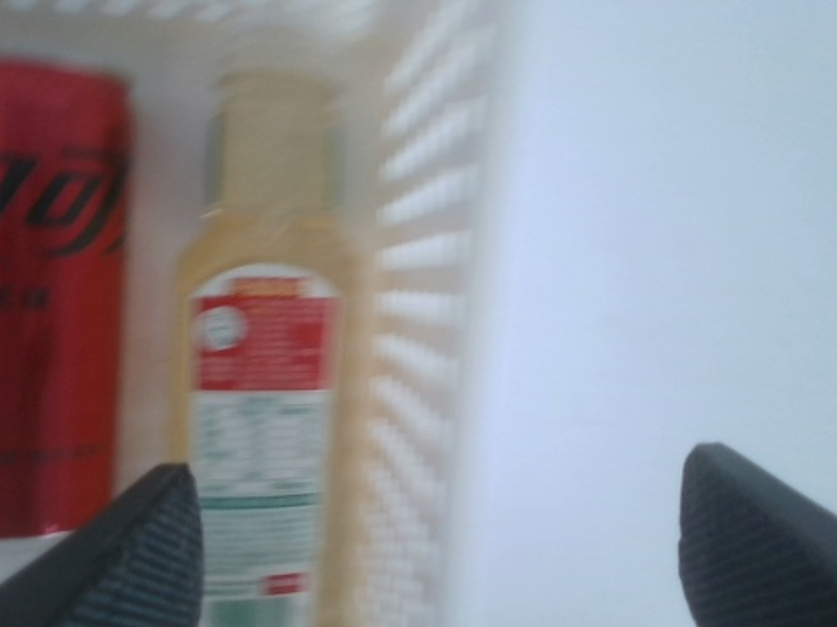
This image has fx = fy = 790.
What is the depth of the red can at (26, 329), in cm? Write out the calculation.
True size: about 13.6 cm
Edges: (18, 535), (38, 62)
Size in pixels = sqrt((38 - 18)^2 + (535 - 62)^2) = 473 px
Distance from the camera = focal length * true size / size in pixels = 790 * 13.6 / 473 = 22.7 cm
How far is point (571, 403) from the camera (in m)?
0.310
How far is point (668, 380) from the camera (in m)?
0.315
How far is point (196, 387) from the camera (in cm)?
22.8
